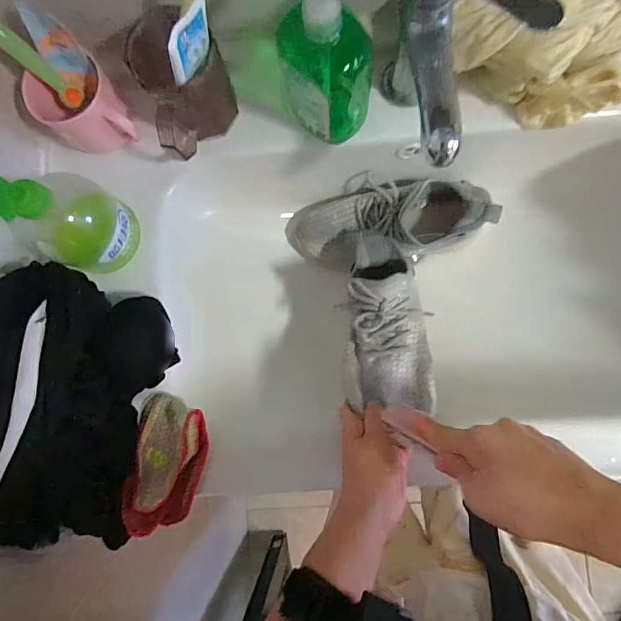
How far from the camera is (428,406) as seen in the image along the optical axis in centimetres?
40.8

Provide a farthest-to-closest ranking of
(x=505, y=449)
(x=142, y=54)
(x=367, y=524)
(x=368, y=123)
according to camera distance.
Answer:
(x=368, y=123) > (x=142, y=54) > (x=367, y=524) > (x=505, y=449)

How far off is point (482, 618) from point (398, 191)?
41.3cm

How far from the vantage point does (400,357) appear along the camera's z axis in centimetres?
43.7

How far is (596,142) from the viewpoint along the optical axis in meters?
0.484

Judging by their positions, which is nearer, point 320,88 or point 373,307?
point 320,88

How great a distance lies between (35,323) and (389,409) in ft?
1.020

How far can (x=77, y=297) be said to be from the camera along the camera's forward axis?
1.257 feet

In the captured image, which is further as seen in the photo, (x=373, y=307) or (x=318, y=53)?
(x=373, y=307)

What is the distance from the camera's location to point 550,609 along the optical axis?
0.336 metres

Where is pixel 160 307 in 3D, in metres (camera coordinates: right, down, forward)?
(-0.157, -0.003, 0.443)

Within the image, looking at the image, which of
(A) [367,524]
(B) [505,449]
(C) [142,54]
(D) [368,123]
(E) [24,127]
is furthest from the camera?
(D) [368,123]

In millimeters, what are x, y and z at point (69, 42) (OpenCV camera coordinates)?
(-220, -245, 388)

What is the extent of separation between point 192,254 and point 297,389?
207 mm

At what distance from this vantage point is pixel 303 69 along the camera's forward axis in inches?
14.34

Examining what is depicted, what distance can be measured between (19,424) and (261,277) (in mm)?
306

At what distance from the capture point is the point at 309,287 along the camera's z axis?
0.564m

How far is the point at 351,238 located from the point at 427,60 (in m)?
0.239

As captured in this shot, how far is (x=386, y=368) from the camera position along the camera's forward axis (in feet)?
1.412

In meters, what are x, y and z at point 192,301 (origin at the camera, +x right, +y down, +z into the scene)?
(-0.138, -0.010, 0.492)

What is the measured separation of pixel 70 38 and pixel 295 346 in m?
0.388

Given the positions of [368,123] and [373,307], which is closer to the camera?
[373,307]

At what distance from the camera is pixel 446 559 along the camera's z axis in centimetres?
39.6
